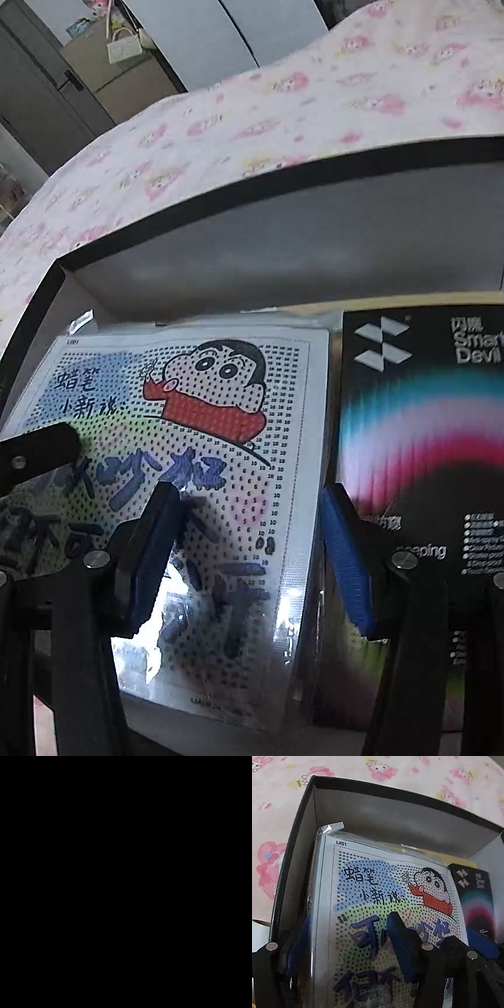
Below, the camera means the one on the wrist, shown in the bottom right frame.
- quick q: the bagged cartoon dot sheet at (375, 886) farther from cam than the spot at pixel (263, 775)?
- No
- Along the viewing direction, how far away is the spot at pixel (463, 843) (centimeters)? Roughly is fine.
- 22 centimeters
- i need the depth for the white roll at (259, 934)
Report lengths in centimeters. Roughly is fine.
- 12 centimeters
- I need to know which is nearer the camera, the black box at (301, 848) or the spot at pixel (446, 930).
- The black box at (301, 848)
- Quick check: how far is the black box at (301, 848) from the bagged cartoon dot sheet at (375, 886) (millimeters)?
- 69 millimeters
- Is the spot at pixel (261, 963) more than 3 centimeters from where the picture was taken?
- Yes
